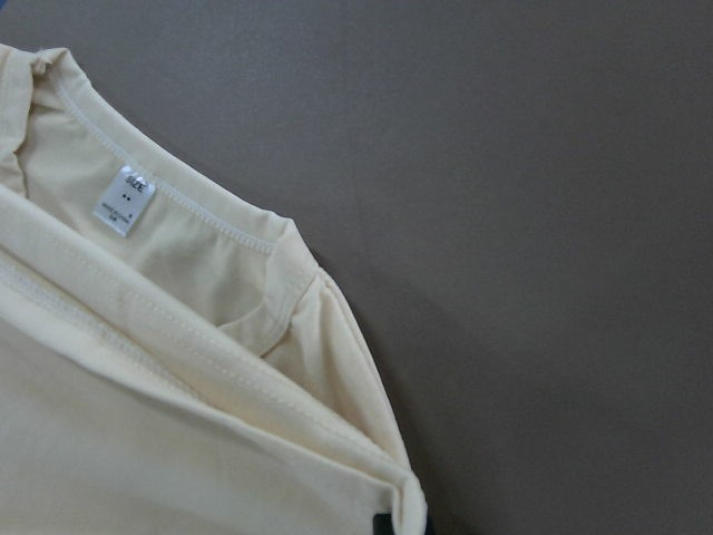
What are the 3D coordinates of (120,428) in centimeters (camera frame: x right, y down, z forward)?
(-9.3, 6.4, 20.3)

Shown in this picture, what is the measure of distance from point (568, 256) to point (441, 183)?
55 millimetres

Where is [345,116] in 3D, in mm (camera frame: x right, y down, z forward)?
(-5, -62, 215)

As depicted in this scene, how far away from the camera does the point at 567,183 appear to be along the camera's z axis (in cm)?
19.2

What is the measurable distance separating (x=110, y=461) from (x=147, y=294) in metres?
0.068

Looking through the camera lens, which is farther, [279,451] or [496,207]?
[496,207]

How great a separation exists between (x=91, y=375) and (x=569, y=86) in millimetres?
219

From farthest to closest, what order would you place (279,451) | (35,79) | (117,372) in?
(35,79) > (117,372) > (279,451)

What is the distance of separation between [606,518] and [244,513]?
125mm

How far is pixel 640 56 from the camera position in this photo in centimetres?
19.3

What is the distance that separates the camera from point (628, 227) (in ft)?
0.610

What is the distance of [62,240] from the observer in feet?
0.684

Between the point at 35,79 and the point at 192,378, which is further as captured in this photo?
the point at 35,79

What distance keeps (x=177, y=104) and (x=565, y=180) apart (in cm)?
16.9

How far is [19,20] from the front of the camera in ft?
0.838

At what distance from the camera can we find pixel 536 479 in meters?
0.180

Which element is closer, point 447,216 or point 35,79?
point 447,216

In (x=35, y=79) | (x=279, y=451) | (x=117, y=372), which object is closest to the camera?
(x=279, y=451)

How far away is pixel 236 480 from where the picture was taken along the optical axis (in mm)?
185

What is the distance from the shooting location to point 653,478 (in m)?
0.173

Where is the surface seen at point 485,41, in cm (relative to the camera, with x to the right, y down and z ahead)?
(5.1, -9.0, 20.7)

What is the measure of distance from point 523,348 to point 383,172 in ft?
0.284

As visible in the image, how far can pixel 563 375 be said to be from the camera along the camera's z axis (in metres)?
0.183
